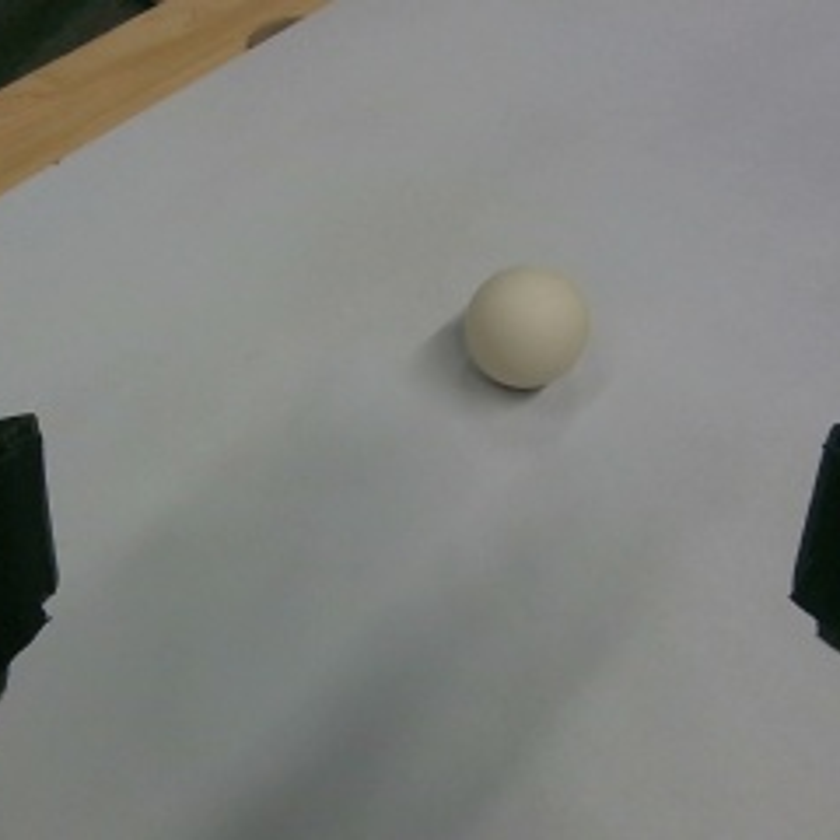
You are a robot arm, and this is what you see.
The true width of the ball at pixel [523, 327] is 4.0 cm.
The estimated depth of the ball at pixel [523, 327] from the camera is 23.6 cm.
